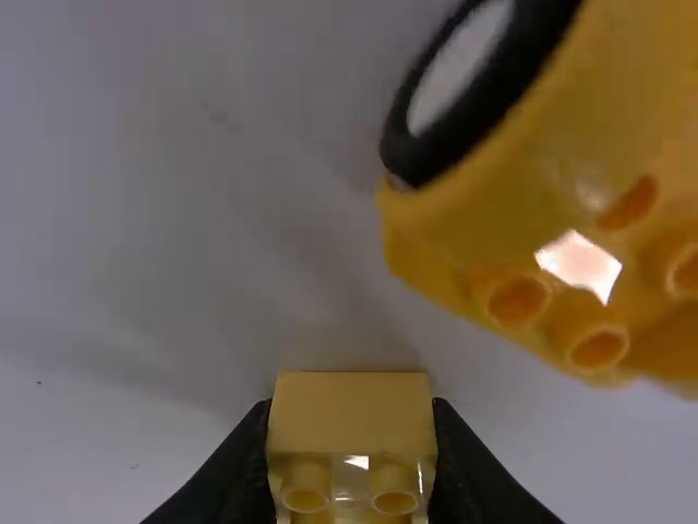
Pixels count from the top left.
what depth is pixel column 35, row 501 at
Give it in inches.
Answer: Pixel column 35, row 501 lies at roughly 4.4 inches from the camera.
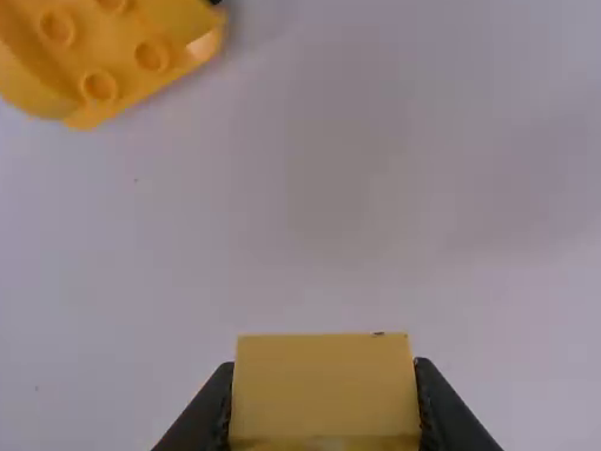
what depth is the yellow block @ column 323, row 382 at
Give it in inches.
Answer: The yellow block @ column 323, row 382 lies at roughly 3.2 inches from the camera.
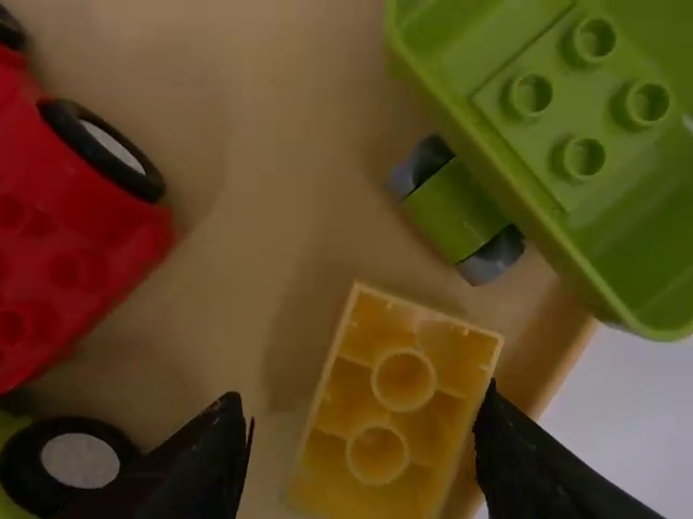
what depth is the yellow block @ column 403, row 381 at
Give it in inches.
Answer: The yellow block @ column 403, row 381 lies at roughly 3.4 inches from the camera.
